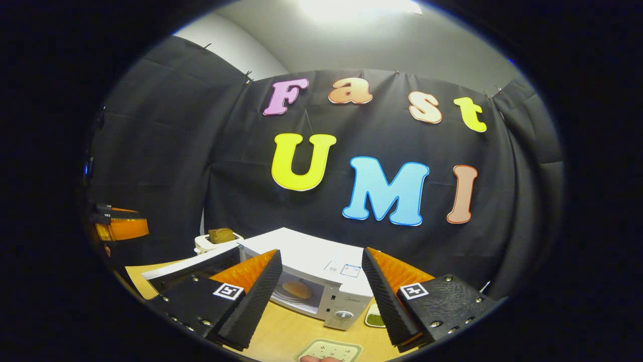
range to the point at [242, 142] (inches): 32.9
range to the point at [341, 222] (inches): 26.4
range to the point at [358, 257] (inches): 17.6
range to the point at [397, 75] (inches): 26.3
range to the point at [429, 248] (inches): 21.4
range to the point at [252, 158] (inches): 32.0
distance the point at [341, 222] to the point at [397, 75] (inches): 39.5
